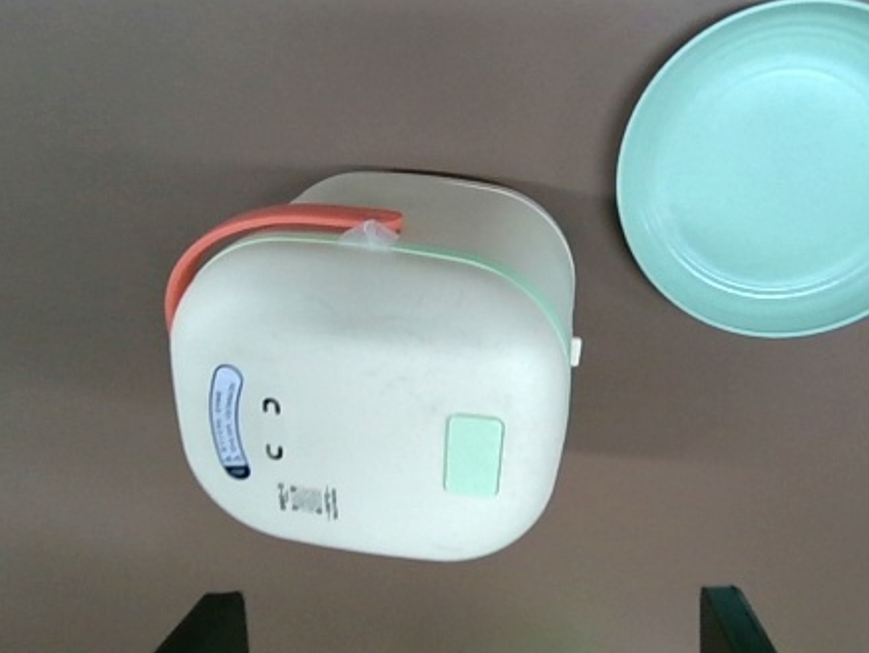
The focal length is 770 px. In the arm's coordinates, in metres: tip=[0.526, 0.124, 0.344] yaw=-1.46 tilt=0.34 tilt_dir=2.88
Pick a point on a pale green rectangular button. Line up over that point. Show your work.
Pale green rectangular button: at (476, 456)
Spot straight below the gripper: (587, 155)
Gap right in the image ≈ -0.039 m
Gap up in the image ≈ -0.094 m
Image right, in the arm's axes = (cos(yaw), sin(yaw)) = (cos(-1.46), sin(-1.46)) = (0.111, -0.994)
Image up, in the arm's axes = (-sin(yaw), cos(yaw)) = (0.994, 0.111)
Move = gap right × image right + gap up × image up = -0.039 × (0.111, -0.994) + (-0.094) × (0.994, 0.111) = (-0.098, 0.028) m
Goal = tip + move = (0.526, 0.124) + (-0.098, 0.028) = (0.428, 0.152) m
Distance to move = √((-0.098)² + 0.028²) = 0.102 m
Lined up already (within 0.02 m)? 0.102 ≥ 0.02, so no
